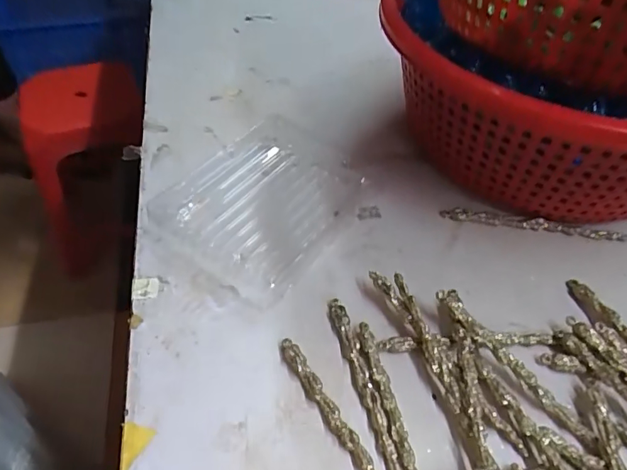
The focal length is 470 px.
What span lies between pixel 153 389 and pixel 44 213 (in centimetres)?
116.1

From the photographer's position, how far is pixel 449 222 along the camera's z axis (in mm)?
434

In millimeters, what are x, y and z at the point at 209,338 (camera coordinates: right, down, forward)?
(-78, 78, 345)

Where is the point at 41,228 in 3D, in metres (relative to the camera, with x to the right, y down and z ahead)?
(-0.768, -0.018, 1.268)

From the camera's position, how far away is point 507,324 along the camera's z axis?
14.72 inches

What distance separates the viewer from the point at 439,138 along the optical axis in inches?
16.98

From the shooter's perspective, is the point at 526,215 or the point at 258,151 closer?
the point at 526,215

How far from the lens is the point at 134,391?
0.315 metres

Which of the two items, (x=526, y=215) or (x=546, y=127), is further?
(x=526, y=215)

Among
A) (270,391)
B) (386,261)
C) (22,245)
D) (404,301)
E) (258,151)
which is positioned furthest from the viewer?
(22,245)

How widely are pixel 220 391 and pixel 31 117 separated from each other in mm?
952

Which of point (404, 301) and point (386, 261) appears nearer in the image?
point (404, 301)

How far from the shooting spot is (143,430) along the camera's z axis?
299mm

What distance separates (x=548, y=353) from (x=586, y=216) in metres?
0.138

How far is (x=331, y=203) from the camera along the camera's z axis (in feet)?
1.443

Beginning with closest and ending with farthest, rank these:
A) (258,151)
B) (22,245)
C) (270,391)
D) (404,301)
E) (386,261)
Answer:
(270,391)
(404,301)
(386,261)
(258,151)
(22,245)

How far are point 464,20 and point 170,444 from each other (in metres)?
0.389

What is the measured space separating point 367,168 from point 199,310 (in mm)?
224

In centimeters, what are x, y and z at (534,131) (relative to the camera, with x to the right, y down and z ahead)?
(15.9, -7.5, 34.8)

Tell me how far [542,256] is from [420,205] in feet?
0.364

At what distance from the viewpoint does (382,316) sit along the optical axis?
0.362 metres

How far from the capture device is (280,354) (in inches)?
13.30

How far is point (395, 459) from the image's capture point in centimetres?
29.2
